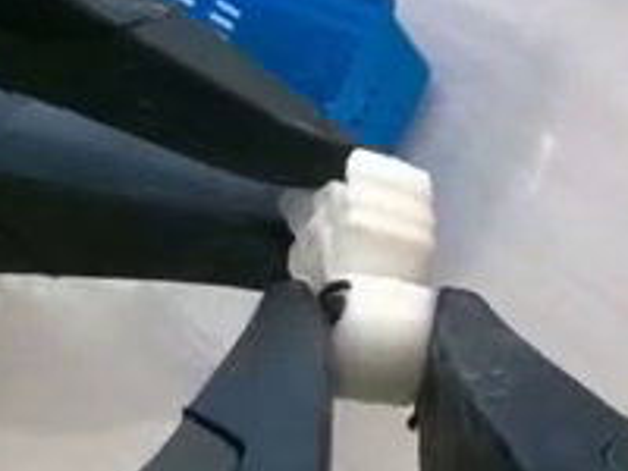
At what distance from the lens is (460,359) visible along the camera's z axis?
0.088m

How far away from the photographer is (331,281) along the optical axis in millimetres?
109

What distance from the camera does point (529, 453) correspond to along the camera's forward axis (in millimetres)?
72

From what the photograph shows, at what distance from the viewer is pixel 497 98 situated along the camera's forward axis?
407 millimetres

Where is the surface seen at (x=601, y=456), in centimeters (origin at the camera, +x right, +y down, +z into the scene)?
(2.0, 1.5, 7.1)

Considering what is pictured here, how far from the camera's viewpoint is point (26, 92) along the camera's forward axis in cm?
11.2

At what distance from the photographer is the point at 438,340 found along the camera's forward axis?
0.095 metres

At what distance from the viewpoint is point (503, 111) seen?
404 mm

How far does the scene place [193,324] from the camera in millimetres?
478

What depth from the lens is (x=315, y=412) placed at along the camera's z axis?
78mm

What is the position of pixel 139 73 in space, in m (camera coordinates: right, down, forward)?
(-0.019, -0.018, 0.112)

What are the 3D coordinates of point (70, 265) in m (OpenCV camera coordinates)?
(-0.029, 0.003, 0.120)
